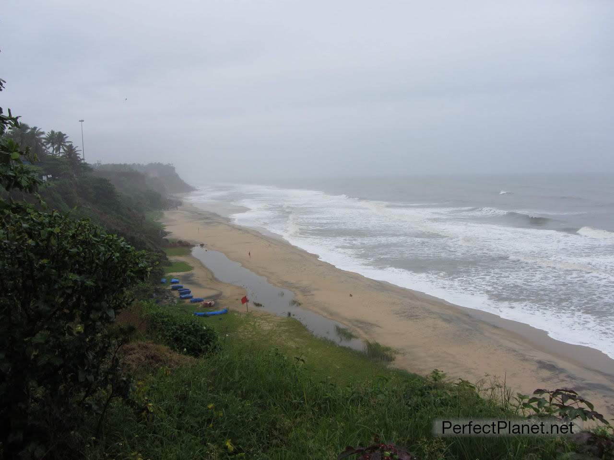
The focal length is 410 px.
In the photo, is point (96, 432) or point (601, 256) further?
point (601, 256)

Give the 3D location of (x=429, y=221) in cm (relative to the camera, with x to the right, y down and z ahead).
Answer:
(1000, -69, 3388)

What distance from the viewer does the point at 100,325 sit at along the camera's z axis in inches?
114

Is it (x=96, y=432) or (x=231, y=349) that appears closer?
(x=96, y=432)

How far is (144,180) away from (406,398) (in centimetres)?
6771

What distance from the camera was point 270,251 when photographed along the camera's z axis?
23250mm

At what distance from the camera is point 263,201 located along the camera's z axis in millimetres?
59219

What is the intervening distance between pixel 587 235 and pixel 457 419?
1153 inches

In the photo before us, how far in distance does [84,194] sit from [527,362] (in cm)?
2684

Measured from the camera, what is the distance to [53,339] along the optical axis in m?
2.56

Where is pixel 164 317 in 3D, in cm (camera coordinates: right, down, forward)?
(-337, 208, 977)

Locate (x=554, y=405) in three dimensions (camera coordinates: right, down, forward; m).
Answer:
(1.80, 1.27, 3.00)

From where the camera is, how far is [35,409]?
2.79 metres

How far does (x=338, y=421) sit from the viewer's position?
417 centimetres

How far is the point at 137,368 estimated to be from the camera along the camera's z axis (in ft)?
17.0

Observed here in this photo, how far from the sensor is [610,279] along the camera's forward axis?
16.6 m

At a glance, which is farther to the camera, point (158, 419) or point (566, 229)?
point (566, 229)

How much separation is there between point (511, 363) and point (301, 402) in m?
7.63

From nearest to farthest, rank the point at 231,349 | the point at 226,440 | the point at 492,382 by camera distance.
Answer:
the point at 226,440 → the point at 231,349 → the point at 492,382

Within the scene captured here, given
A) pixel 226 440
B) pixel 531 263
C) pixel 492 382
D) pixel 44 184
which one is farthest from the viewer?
pixel 531 263

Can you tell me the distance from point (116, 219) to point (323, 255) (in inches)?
486

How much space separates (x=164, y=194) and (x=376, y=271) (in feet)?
202

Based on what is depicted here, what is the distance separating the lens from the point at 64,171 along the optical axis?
29.4m
